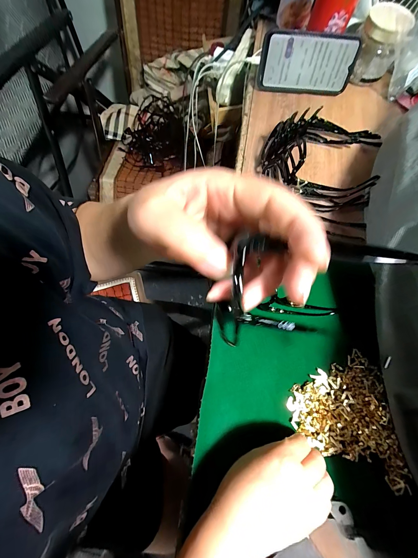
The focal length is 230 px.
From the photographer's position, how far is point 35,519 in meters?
0.179

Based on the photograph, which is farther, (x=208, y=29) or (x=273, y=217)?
(x=208, y=29)

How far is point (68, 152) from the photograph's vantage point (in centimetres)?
125.1

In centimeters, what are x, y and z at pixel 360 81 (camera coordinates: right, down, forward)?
(29.6, -38.5, 45.6)

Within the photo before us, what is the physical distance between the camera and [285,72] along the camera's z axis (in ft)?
1.377

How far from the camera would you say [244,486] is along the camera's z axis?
0.208 metres

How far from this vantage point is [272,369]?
0.997ft

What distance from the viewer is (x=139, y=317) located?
0.441 m

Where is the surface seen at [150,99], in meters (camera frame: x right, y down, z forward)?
(-0.189, -0.579, 0.752)

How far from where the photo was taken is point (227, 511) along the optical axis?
201 millimetres

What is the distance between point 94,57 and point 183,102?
27.5cm

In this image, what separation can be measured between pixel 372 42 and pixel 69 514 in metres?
0.791

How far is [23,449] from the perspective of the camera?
0.570 ft

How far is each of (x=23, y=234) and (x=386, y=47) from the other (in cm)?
63.8

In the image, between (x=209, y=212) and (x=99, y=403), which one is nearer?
(x=209, y=212)

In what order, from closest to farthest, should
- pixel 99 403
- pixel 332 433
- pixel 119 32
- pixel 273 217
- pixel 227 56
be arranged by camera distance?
pixel 273 217
pixel 99 403
pixel 332 433
pixel 227 56
pixel 119 32

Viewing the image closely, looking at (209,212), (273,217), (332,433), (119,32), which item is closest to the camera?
(273,217)

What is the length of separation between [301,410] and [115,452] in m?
0.229

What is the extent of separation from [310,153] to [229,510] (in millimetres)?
483

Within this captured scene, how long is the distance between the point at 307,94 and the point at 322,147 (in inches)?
4.72

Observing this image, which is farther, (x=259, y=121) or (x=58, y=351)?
(x=259, y=121)

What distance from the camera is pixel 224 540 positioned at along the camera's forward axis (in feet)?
0.624

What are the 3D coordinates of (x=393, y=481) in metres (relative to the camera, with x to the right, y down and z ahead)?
(0.210, 0.231, 0.266)
